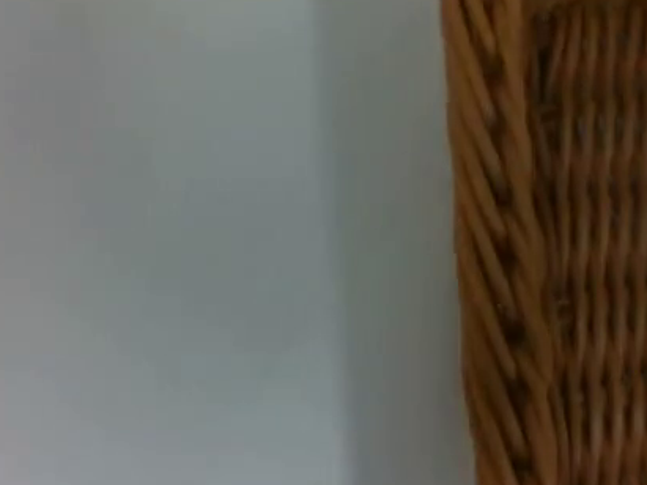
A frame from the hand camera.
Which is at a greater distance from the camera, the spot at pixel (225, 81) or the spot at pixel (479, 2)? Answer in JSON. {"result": "spot at pixel (225, 81)"}
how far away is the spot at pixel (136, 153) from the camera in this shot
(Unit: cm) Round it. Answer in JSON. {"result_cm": 25}
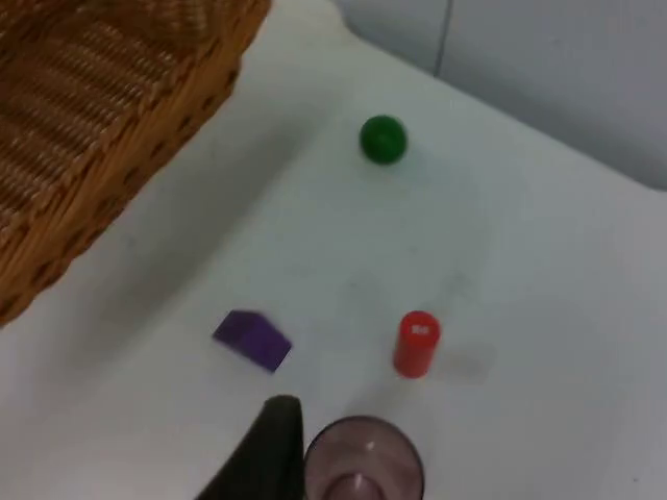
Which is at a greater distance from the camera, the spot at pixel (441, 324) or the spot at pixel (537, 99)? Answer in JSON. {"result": "spot at pixel (537, 99)"}
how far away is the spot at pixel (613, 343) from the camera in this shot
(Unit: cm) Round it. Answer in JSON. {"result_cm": 51}
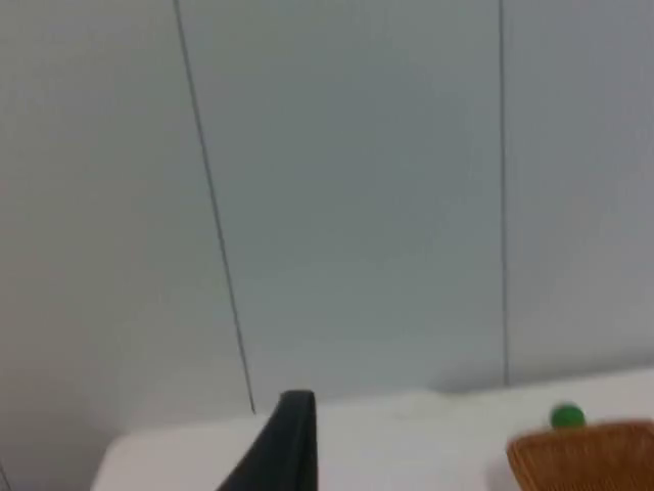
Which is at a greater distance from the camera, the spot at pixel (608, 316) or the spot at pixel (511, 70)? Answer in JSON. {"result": "spot at pixel (608, 316)"}
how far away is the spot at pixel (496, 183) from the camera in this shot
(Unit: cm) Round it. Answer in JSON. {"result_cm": 88}
